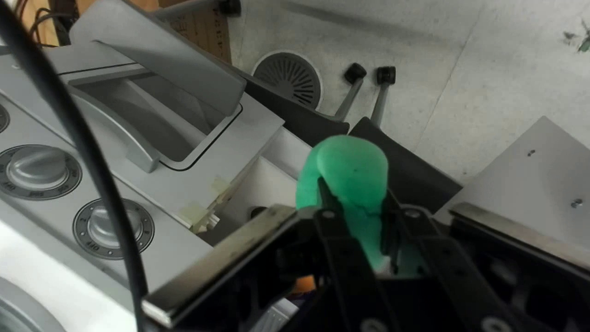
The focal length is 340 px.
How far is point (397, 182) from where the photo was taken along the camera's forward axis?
1.867 ft

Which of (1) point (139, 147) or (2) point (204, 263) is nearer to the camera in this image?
(2) point (204, 263)

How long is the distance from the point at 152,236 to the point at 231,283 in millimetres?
207

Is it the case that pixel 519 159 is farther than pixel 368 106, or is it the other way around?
pixel 368 106

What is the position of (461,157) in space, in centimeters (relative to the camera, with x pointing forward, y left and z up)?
(100.7, -49.9, 2.7)

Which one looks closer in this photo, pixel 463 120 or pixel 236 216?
pixel 236 216

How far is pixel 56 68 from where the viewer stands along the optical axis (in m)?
0.359

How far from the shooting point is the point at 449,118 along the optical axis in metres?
0.970

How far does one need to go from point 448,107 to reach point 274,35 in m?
0.550

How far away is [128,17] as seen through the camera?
40.1 centimetres

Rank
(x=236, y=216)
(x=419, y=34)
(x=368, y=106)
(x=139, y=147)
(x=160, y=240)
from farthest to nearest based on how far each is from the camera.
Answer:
(x=368, y=106) > (x=419, y=34) > (x=236, y=216) > (x=139, y=147) > (x=160, y=240)

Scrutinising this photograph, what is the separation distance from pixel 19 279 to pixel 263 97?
414 millimetres

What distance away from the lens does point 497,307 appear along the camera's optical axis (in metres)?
0.073

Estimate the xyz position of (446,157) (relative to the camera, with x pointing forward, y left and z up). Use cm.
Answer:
(102.0, -46.1, 2.6)

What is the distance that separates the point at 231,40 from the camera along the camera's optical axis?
1065mm

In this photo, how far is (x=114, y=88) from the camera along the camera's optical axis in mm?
425

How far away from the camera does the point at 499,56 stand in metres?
0.869

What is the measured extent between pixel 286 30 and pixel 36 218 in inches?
35.34

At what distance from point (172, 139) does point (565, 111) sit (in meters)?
0.972

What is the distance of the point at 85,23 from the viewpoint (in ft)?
1.402

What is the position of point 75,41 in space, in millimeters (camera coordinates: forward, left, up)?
(442, 286, 163)

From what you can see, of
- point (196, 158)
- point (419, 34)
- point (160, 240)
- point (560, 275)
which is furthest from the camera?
point (419, 34)

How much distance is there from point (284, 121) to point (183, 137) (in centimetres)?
19.7
